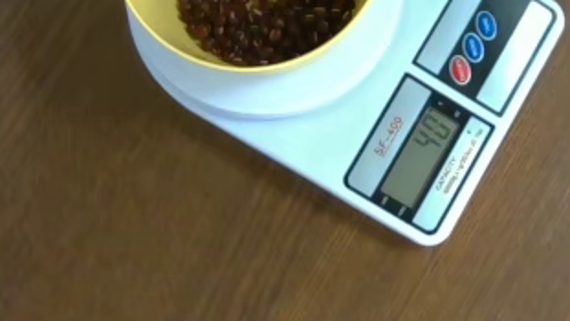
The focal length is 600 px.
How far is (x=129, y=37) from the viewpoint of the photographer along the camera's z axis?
361 mm

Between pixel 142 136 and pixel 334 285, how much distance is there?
0.135 m

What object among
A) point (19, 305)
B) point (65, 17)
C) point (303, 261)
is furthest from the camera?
point (65, 17)

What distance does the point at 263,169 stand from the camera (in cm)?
33.7

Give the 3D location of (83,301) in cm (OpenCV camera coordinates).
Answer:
(-10.6, 7.6, 34.1)

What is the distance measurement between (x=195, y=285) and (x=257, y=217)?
4.9 cm

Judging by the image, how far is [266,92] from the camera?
0.302 meters

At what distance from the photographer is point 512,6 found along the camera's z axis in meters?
0.309

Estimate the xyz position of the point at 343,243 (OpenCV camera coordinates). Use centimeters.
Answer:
(3.3, 4.5, 32.3)

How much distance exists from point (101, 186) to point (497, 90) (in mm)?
223

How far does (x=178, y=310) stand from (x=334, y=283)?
8.5cm

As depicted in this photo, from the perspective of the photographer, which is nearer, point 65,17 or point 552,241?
point 552,241

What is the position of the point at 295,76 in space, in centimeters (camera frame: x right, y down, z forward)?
(0.7, -4.2, 30.0)

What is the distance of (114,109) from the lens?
14.01 inches

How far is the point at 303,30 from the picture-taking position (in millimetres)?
294

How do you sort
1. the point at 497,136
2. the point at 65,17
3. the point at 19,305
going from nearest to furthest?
the point at 497,136 < the point at 19,305 < the point at 65,17

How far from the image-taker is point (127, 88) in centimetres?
35.7

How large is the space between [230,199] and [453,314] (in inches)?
5.39

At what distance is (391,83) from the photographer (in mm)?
309

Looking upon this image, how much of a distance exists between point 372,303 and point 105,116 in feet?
0.597

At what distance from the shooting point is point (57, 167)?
35.5cm

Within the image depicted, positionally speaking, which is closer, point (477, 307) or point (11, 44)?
point (477, 307)
